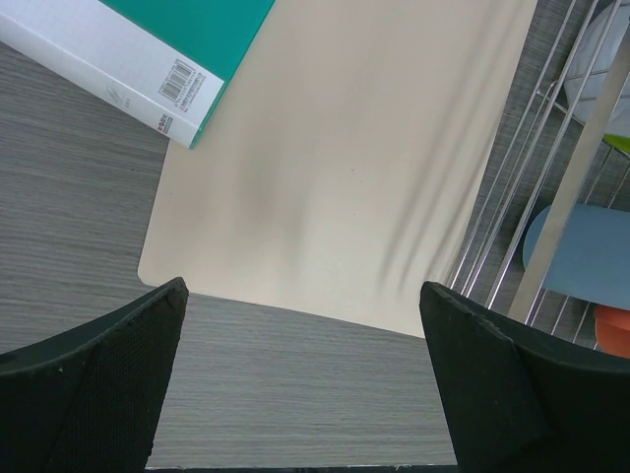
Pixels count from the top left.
Q1. find the forward offset of the rack at pixel (488, 273) from the fingertips along the gripper's pointing direction
[A] 435 mm
[B] 226 mm
[C] 61 mm
[D] 117 mm
A1. D

Q2. Does the end effector have to travel left to line up with the rack at pixel (488, 273)?
[A] No
[B] Yes
A2. A

Q3. Does the teal folder at pixel (213, 32) appear on the left or right relative to the tool tip?
[A] left
[B] right
A3. A

Q4. How far past the fingertips, in the pointing direction, is the teal folder at pixel (213, 32)?
[A] 61 mm
[B] 36 mm
[C] 103 mm
[D] 175 mm
A4. D

